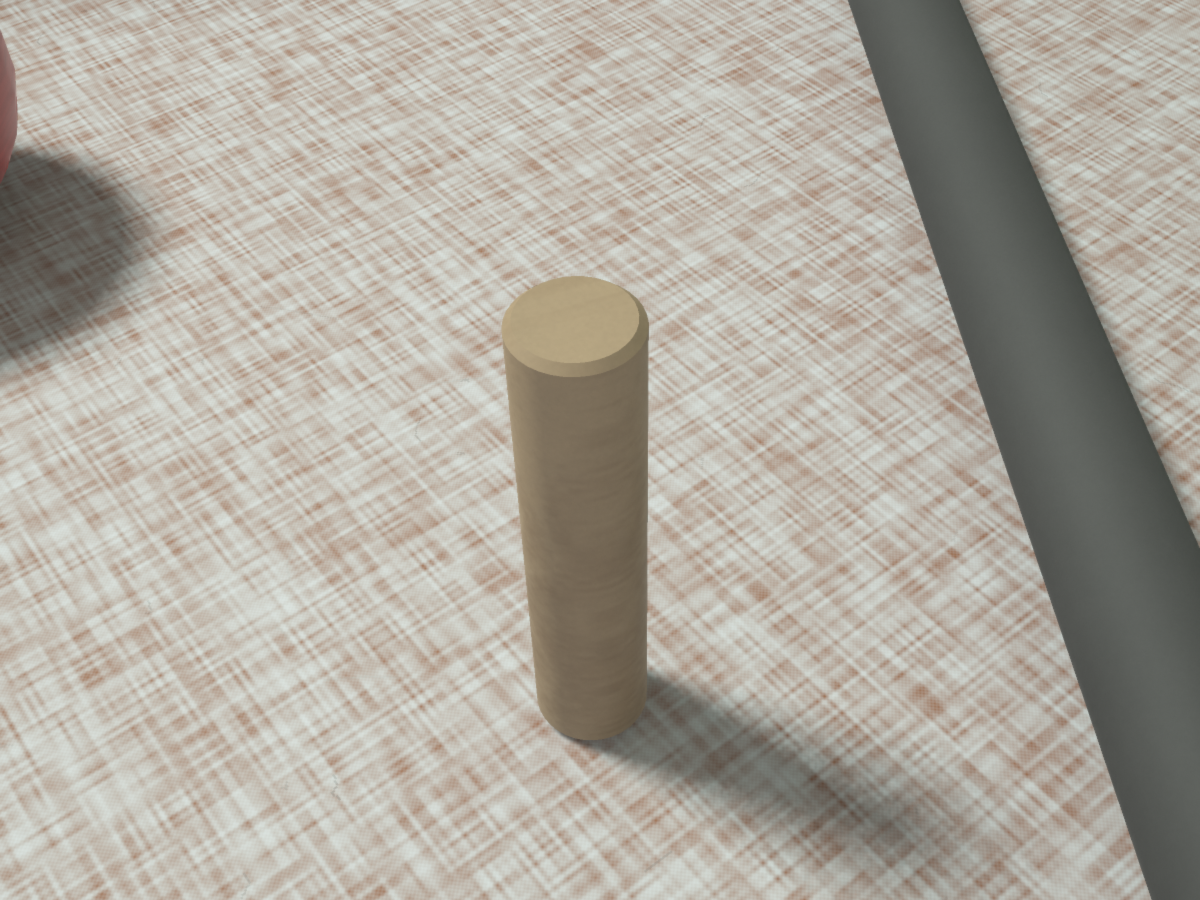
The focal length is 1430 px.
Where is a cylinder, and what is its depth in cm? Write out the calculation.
Position in the image: (582, 496)
Opposite edges: (519, 508), (647, 508)
Size in the image = 647 - 519 = 128 px
Actual size ≈ 1.7 cm
Depth = focal length · actual size / size in the image = 1430 · 1.7 / 128 = 19.0 cm
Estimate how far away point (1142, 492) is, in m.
0.233
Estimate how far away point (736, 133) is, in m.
0.346
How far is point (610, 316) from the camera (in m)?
0.176
